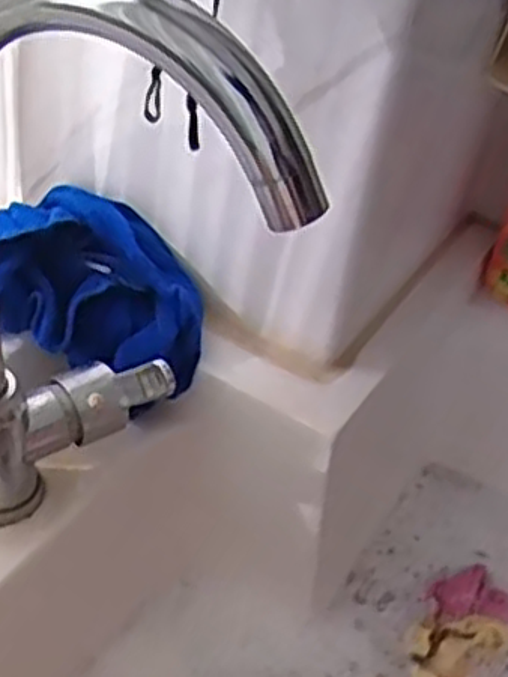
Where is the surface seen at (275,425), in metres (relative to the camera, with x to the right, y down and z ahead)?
(0.013, 0.054, 0.563)

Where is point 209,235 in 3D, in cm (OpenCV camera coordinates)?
(-2.9, -6.5, 58.8)

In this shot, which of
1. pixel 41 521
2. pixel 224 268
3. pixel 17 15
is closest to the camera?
pixel 17 15

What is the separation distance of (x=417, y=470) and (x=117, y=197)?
341 mm

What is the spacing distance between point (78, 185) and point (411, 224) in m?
0.279

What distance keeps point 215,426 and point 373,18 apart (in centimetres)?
26.1

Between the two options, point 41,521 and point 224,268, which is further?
point 224,268

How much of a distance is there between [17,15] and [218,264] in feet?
0.925

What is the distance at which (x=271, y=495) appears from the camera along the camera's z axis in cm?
58.9

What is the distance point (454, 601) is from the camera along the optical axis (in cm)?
65.5

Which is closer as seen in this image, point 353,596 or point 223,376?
point 223,376

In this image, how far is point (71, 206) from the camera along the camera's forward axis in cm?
58.8

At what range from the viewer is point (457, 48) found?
1.842 feet

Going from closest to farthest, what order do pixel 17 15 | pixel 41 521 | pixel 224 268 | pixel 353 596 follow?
pixel 17 15 → pixel 41 521 → pixel 224 268 → pixel 353 596

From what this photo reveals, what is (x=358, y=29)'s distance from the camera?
0.458 meters

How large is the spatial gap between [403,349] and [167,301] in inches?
8.78

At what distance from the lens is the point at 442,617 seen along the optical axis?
25.02 inches

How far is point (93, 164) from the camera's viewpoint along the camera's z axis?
61.2 centimetres

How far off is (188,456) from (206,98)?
328 millimetres

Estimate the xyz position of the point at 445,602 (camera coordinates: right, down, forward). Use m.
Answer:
(0.140, 0.193, 0.655)

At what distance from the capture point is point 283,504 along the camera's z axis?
0.588 metres

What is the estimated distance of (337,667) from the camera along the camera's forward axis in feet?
1.991
